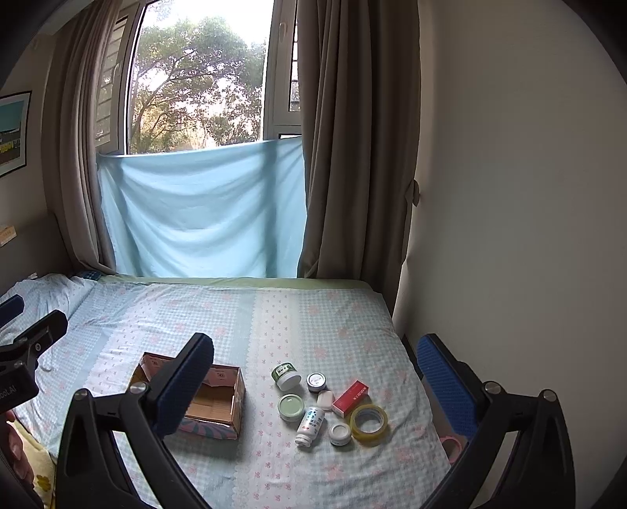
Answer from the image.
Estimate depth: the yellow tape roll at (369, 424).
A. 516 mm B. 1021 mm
A. 516 mm
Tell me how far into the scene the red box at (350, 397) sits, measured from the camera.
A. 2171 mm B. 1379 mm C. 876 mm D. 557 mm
D. 557 mm
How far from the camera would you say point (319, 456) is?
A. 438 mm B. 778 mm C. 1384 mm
A. 438 mm
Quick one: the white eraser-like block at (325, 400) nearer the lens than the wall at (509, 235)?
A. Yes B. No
B. No
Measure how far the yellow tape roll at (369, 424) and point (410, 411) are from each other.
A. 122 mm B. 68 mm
A. 122 mm
